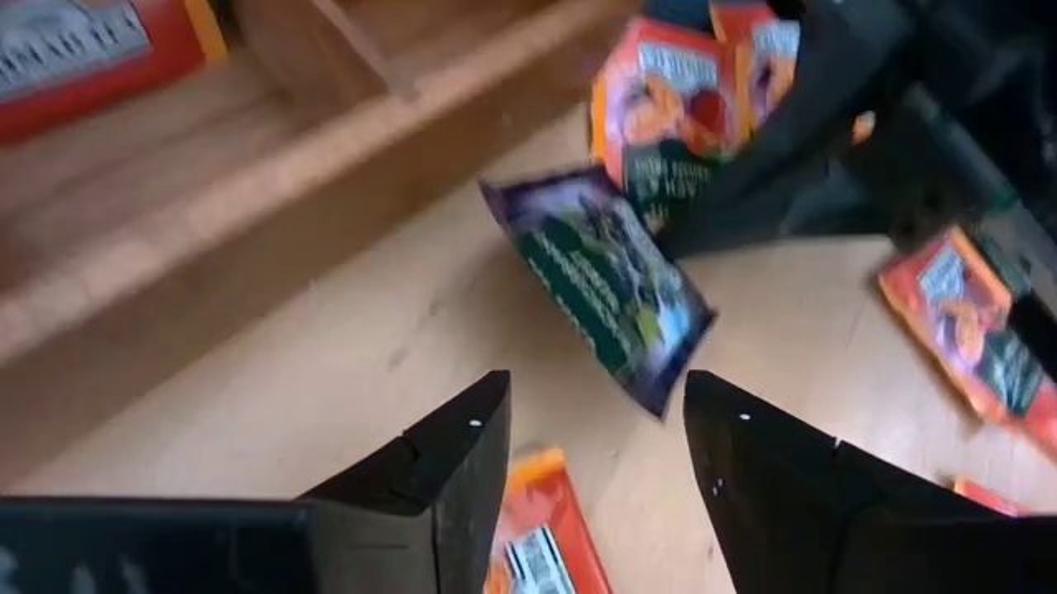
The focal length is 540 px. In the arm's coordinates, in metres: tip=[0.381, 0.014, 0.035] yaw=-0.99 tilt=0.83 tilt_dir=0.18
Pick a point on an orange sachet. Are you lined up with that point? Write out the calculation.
Orange sachet: pixel (537, 528)
Going straight down, the gripper lands at: (518, 424)
Gap right in the image: about 0.004 m
Gap up in the image: about -0.024 m
Image right, in the arm's axes = (cos(yaw), sin(yaw)) = (cos(-0.99), sin(-0.99)) = (0.549, -0.836)
Image up, in the arm's axes = (-sin(yaw), cos(yaw)) = (0.836, 0.549)
Move = gap right * image right + gap up * image up = 0.004 * (0.549, -0.836) + (-0.024) * (0.836, 0.549) = (-0.018, -0.017) m
New position = tip + move = (0.381, 0.014) + (-0.018, -0.017) = (0.363, -0.003) m
Length of the move = sqrt((-0.018)^2 + (-0.017)^2) = 0.025 m
Lined up (within 0.02 m)? 0.025 >= 0.02, so no
